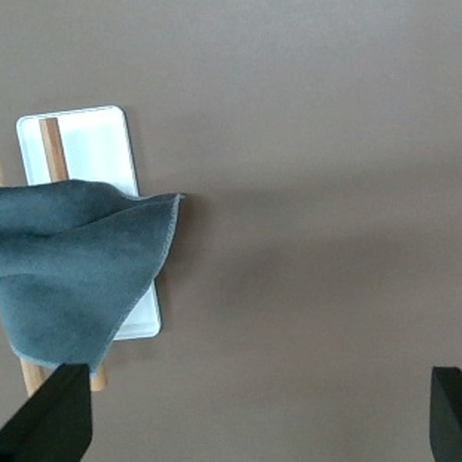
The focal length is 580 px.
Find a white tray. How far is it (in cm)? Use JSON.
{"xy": [95, 138], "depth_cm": 55.8}
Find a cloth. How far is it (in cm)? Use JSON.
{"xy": [66, 253], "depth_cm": 45.2}
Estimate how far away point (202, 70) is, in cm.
54.9
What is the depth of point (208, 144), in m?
0.562
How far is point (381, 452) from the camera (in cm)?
61.8
